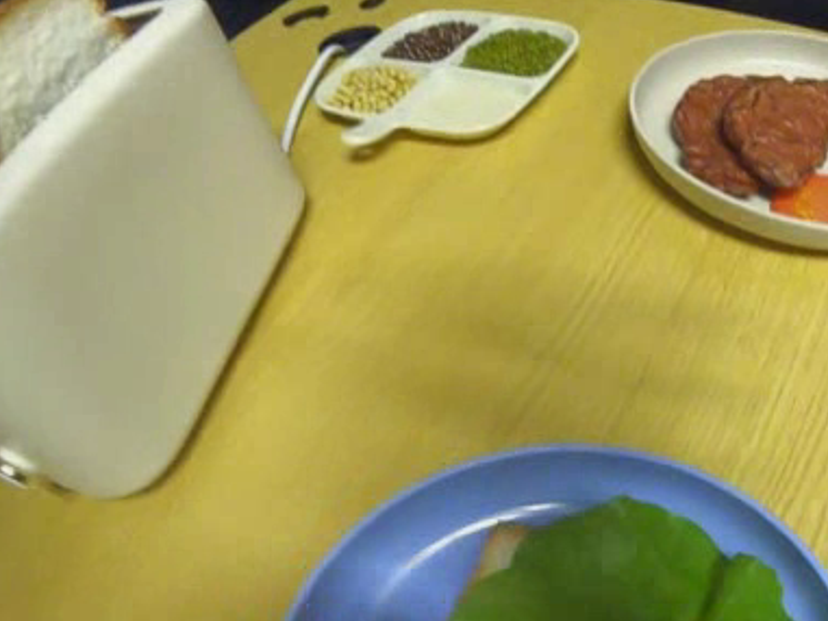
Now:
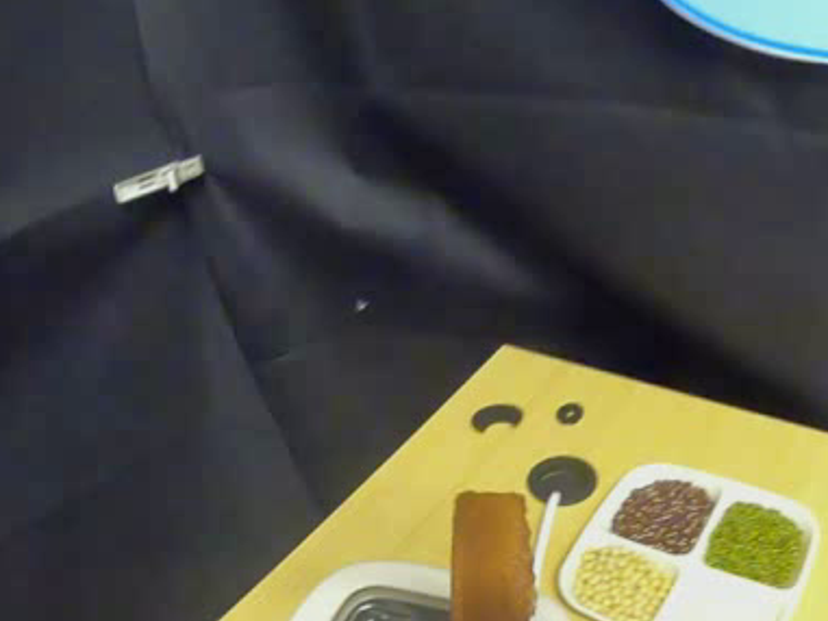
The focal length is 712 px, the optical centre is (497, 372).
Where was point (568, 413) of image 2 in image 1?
[371, 2]
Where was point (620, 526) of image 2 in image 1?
[386, 54]
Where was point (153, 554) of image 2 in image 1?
hidden
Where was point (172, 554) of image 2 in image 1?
hidden
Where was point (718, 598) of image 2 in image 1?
[461, 87]
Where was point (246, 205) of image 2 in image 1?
out of view
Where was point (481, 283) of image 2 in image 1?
out of view
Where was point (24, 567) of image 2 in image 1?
out of view
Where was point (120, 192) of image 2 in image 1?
out of view
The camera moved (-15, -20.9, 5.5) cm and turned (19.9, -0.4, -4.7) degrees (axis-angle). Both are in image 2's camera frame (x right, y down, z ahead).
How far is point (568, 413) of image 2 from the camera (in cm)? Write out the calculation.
Match in image 1: (371, 2)
Lens distortion: too large to triangulate
Depth ≈ 60.9 cm
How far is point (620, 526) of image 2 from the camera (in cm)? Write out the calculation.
Match in image 1: (386, 54)
Lens distortion: too large to triangulate
Depth ≈ 47.3 cm
